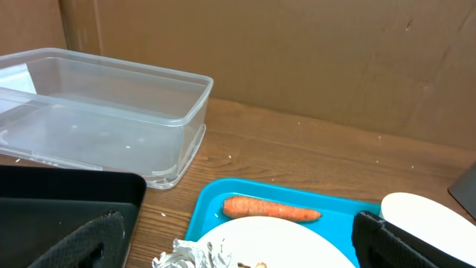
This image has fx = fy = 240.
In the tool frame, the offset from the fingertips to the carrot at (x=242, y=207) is 0.4 centimetres right, 13.0 centimetres down and 14.8 centimetres forward.
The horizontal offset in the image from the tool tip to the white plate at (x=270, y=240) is 3.6 centimetres right.
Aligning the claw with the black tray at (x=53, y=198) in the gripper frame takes 21.5 centimetres left and 11.7 centimetres down.
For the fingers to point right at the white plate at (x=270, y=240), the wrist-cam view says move down.
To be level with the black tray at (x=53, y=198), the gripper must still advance 14.6 centimetres.
